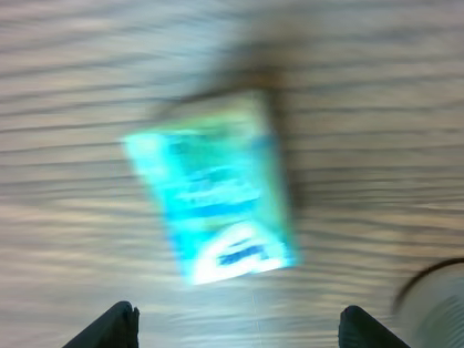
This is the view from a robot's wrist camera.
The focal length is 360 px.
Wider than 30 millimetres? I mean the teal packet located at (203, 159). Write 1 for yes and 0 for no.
1
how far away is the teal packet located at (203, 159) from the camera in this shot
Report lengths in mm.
about 135 millimetres
